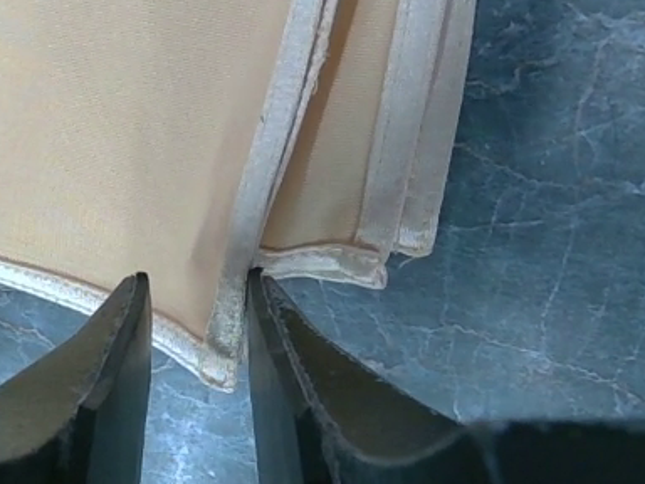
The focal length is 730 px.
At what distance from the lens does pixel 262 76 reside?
0.485 feet

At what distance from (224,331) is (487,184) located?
6.7 cm

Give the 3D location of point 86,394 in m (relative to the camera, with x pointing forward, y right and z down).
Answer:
(0.084, -0.028, 0.018)

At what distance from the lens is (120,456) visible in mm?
93

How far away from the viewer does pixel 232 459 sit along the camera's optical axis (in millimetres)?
195

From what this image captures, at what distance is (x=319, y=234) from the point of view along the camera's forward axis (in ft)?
0.518

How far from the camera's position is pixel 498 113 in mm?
143

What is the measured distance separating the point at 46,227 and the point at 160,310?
37mm

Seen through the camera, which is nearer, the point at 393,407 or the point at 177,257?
the point at 393,407

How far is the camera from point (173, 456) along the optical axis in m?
0.200

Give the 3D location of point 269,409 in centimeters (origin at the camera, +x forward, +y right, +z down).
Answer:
(10.5, -0.8, 2.4)

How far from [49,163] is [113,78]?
3.0cm

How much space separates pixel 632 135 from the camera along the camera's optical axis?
139mm

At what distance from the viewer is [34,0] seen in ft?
0.504

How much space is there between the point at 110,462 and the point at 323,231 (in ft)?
0.272

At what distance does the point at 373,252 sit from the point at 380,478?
0.110 m

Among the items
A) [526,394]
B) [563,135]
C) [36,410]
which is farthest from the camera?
[526,394]

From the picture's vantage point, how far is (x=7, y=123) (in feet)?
0.552

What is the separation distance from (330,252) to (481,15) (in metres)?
0.055

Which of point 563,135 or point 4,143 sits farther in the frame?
point 4,143

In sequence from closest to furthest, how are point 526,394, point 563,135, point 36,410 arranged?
point 36,410 → point 563,135 → point 526,394

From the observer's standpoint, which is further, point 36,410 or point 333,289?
point 333,289

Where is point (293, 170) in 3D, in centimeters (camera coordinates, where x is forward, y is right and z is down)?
(15.4, -0.7, -1.5)
